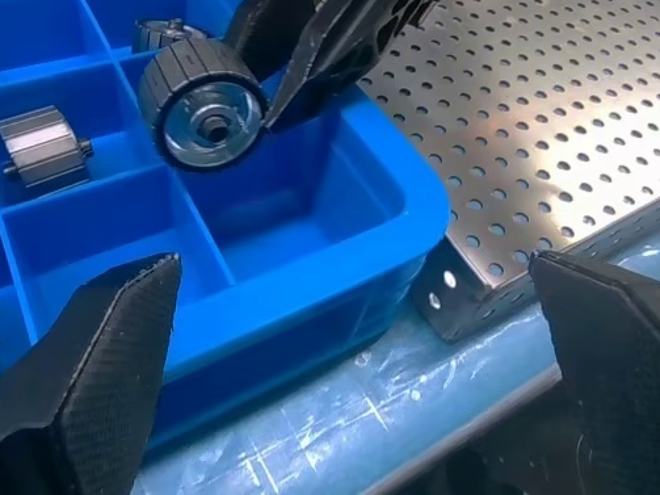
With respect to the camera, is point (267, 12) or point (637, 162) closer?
point (267, 12)

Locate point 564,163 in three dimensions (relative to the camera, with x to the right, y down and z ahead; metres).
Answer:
(0.122, -0.044, 0.273)

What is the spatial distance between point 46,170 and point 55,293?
44 mm

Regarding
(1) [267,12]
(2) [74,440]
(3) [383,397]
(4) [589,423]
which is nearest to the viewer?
(2) [74,440]

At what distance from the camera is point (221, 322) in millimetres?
121

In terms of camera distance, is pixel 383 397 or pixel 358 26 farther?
pixel 383 397

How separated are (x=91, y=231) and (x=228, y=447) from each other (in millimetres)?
87

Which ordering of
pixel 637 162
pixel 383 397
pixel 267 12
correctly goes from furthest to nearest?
1. pixel 637 162
2. pixel 383 397
3. pixel 267 12

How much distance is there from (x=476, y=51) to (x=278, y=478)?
0.889 ft

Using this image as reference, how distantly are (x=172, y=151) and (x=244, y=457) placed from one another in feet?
0.328

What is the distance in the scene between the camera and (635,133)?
301 millimetres

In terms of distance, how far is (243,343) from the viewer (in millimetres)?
123

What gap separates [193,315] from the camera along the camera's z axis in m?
0.121

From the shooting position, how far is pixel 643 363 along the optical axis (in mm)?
73

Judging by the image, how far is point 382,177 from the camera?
0.162 meters

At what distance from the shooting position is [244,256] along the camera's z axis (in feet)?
0.648

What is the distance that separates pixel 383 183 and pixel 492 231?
0.276ft

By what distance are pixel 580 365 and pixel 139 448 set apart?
0.071m

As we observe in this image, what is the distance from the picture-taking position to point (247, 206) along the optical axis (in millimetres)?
210

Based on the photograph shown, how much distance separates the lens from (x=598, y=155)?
11.03 inches

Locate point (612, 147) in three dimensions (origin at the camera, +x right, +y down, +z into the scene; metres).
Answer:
(0.153, -0.055, 0.286)

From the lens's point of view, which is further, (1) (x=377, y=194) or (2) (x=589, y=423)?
(1) (x=377, y=194)

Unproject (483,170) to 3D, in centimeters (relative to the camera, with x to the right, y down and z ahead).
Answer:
(7.6, -3.9, 25.9)
